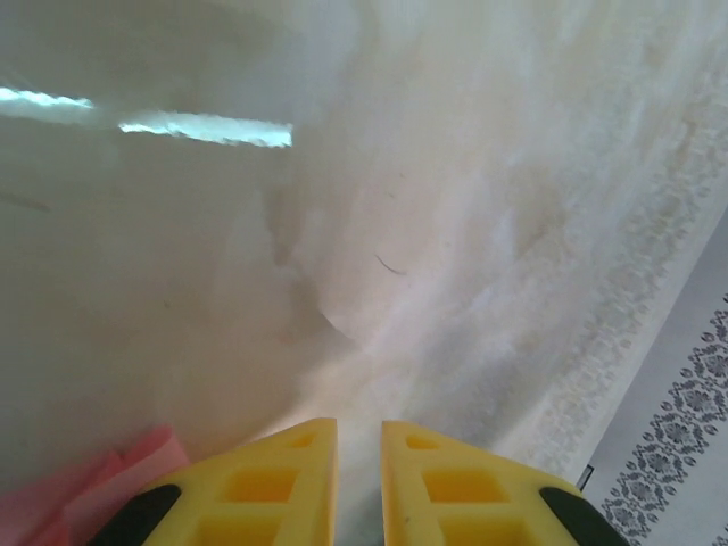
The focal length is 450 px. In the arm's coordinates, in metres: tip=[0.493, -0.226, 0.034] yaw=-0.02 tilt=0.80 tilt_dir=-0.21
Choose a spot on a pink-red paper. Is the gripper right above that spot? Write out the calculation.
Pink-red paper: pixel (59, 511)
Going straight down, the gripper lands at: (316, 402)
Error right in the image ≈ -0.048 m
Error up in the image ≈ 0.014 m, ignoring height (the point only appears below the landing spot because of the viewpoint)
Image right, in the arm's axes = (cos(yaw), sin(yaw)) = (cos(-0.02), sin(-0.02)) = (1.000, -0.020)
Image up, in the arm's axes = (-sin(yaw), cos(yaw)) = (0.020, 1.000)
Move = error right · image right + error up · image up = -0.048 · (1.000, -0.020) + 0.014 · (0.020, 1.000) = (-0.048, 0.015) m
Goal = tip + move = (0.493, -0.226) + (-0.048, 0.015) = (0.445, -0.211) m
Length of the move = √((-0.048)² + 0.015²) = 0.050 m
Lined up (within 0.02 m)? 0.050 ≥ 0.02, so no
